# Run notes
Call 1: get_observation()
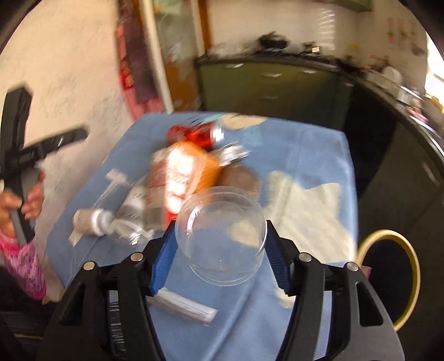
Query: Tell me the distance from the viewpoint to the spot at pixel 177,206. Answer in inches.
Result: 8.3 inches
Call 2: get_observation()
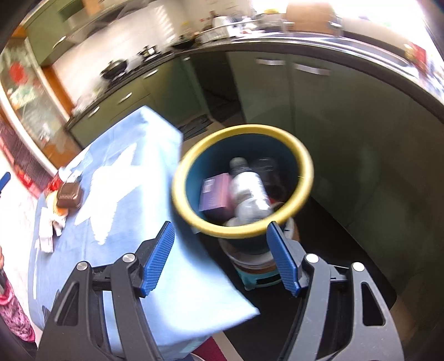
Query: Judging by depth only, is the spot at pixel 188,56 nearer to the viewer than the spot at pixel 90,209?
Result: no
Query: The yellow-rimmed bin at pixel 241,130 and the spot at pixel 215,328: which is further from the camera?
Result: the yellow-rimmed bin at pixel 241,130
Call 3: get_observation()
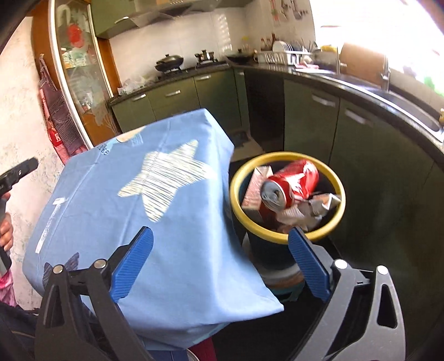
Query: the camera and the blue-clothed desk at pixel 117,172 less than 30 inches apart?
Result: yes
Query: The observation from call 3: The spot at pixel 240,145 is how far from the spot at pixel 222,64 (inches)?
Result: 34.6 inches
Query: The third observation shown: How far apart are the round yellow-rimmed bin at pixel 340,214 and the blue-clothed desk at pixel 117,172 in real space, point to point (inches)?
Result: 19.9 inches
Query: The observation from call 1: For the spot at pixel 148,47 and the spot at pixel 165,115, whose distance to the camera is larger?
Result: the spot at pixel 148,47
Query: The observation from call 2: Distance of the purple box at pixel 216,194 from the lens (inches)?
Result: 13.2 inches
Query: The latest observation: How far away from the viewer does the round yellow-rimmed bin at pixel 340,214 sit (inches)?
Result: 9.5 inches
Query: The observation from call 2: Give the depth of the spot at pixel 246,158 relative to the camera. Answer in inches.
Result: 14.8 inches
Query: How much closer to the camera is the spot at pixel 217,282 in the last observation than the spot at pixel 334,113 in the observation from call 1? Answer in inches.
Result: 41.4 inches
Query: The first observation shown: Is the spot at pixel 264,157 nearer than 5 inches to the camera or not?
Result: no
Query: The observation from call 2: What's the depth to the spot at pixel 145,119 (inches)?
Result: 16.1 inches
